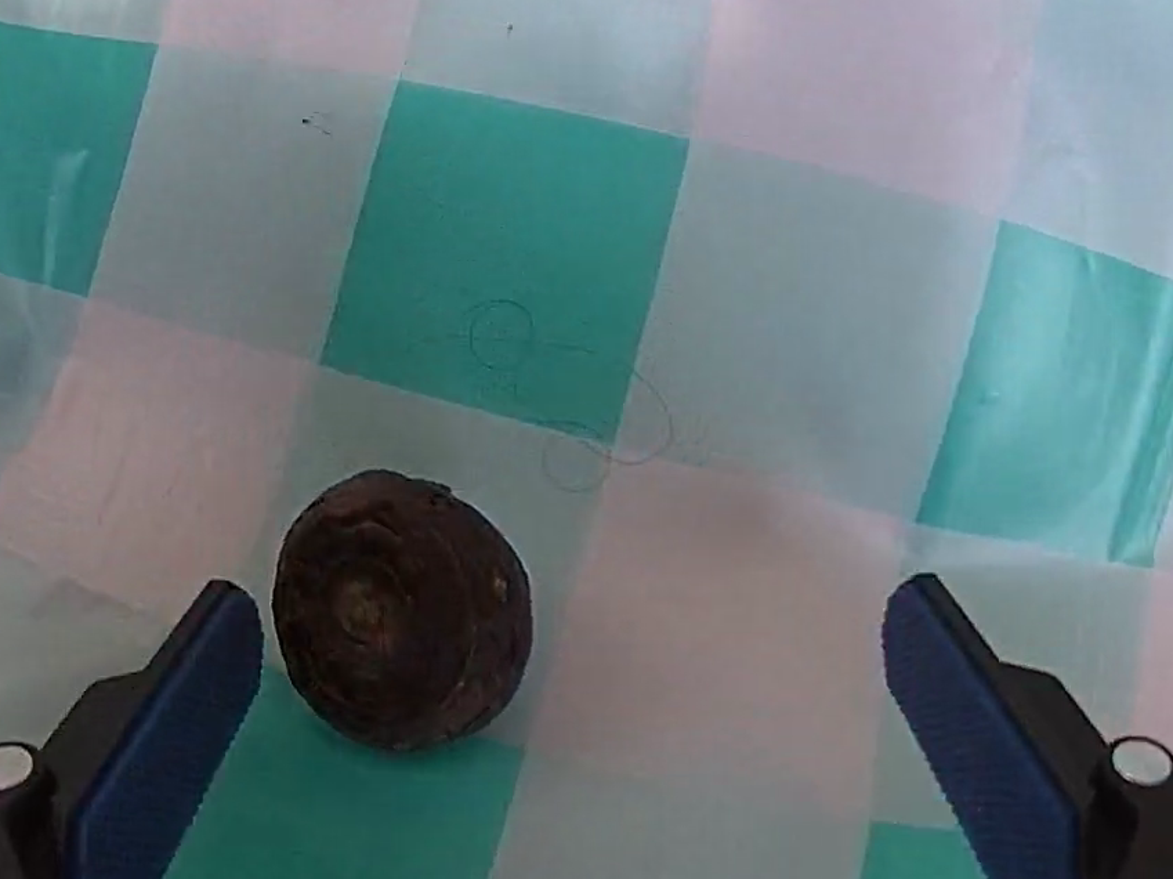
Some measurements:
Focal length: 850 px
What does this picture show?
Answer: A dark brown, roundish object lies on a checked cloth between two blue-padded gripper fingers.
What's the distance from my viewpoint to the dark brown round fruit at pixel (401, 608)?
Answer: Approximately 11.2cm.
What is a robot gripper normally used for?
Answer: It is used to grasp and hold objects.
Does a 2cm opening suffice to grasp the dark brown round fruit at pixel (401, 608) across its width? Return a boolean.
Answer: False
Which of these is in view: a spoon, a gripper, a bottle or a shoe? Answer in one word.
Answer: Gripper
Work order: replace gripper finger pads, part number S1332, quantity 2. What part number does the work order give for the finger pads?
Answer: S1332
Range to the green-and-white checked tablecloth at pixel (719, 35)?
Answer: 14.2cm.
